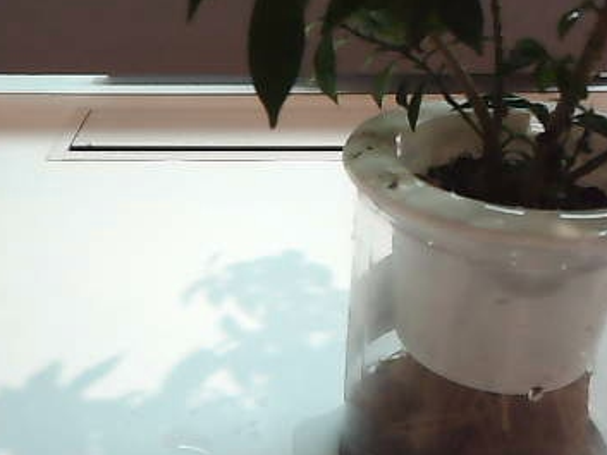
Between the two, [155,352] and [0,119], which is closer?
[155,352]

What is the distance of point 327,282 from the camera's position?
1.453 feet

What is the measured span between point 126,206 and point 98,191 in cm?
3.5

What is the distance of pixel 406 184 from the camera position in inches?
9.27

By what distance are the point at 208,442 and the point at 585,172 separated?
183mm

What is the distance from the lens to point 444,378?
0.257m

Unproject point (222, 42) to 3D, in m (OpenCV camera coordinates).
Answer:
(-0.073, -0.168, 0.706)

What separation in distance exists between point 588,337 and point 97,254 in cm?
30.4

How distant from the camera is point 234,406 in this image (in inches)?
13.72

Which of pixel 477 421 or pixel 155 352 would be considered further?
pixel 155 352

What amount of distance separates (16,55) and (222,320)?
1.384ft

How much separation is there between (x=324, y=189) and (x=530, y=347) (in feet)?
1.057

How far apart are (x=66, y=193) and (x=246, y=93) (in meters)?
0.247

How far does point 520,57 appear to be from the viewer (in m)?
0.235

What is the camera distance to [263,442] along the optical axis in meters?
0.329

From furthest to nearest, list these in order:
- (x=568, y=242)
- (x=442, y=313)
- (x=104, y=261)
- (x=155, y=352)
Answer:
(x=104, y=261), (x=155, y=352), (x=442, y=313), (x=568, y=242)

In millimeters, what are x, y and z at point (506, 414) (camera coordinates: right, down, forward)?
(65, 60, 256)

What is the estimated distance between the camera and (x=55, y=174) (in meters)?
0.567

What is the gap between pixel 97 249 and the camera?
47.1 cm

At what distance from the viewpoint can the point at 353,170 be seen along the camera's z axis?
0.810 ft

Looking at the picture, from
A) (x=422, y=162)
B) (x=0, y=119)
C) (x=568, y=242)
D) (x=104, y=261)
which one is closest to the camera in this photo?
(x=568, y=242)

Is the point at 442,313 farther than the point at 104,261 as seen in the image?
No

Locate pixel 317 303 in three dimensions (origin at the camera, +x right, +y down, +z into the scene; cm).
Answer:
(0.7, 4.1, 42.4)
